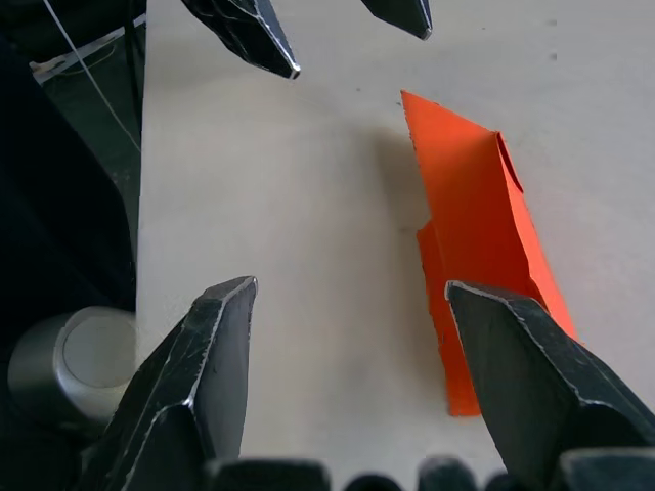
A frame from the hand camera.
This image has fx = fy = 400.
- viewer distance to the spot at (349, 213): 0.19 meters.
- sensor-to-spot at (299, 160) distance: 0.22 meters.
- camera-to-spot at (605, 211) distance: 0.16 meters.
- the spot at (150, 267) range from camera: 0.19 meters.
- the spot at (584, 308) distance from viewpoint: 0.14 meters.
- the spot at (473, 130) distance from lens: 0.17 meters.
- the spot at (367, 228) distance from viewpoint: 0.18 meters.
